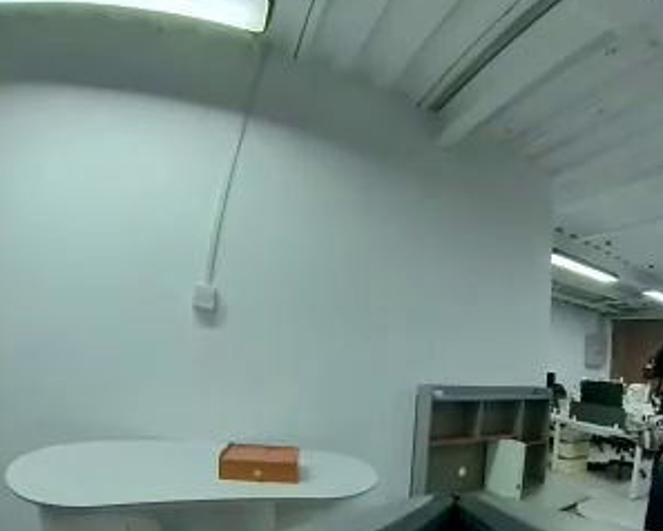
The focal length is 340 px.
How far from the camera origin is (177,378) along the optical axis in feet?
4.483

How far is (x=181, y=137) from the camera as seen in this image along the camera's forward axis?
155.9cm

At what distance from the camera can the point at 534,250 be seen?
1948 millimetres

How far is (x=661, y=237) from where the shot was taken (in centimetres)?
235.1

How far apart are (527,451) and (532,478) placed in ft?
0.639

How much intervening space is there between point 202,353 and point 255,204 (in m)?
0.674

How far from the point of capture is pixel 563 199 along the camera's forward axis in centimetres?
241.9

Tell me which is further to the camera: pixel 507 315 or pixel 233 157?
pixel 507 315

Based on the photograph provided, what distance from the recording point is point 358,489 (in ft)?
3.006

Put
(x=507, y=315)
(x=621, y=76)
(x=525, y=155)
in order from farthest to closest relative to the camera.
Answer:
(x=525, y=155), (x=507, y=315), (x=621, y=76)

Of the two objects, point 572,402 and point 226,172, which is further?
point 572,402

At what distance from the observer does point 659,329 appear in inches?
136.58

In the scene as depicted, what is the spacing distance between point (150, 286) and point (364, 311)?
0.930 metres

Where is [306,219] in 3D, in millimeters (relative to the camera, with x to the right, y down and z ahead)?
(-114, -209, 1620)

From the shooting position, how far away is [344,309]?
1.580 meters

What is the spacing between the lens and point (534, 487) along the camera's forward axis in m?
1.432

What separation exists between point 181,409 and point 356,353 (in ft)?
2.590

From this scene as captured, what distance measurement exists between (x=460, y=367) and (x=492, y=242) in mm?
776

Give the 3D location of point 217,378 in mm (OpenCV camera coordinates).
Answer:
(-490, 449, 1401)

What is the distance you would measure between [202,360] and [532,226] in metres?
2.036

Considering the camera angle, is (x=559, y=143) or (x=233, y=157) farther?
(x=559, y=143)

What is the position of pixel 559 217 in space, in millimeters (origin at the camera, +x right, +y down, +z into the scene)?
(2078, -540, 2732)

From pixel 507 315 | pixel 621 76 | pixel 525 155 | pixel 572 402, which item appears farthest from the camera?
pixel 572 402
